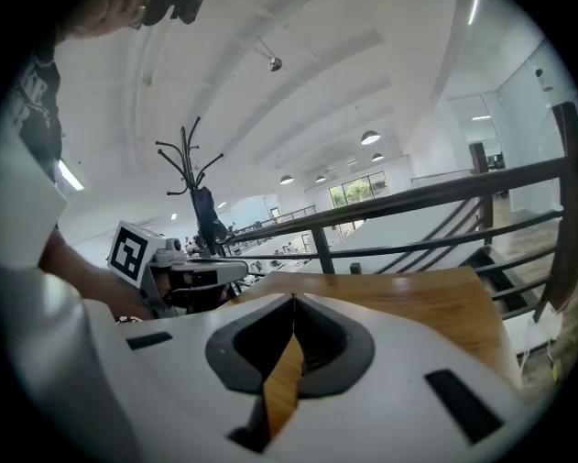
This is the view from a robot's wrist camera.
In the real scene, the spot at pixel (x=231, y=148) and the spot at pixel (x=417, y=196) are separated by 4.77 metres, point to point.
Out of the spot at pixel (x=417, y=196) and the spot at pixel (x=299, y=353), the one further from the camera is the spot at pixel (x=417, y=196).
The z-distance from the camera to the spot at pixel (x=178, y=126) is 2.18 metres.
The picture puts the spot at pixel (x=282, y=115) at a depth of 3.06 metres.
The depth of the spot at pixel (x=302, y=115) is 3.22 metres.
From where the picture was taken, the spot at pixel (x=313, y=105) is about 2.87 metres away.
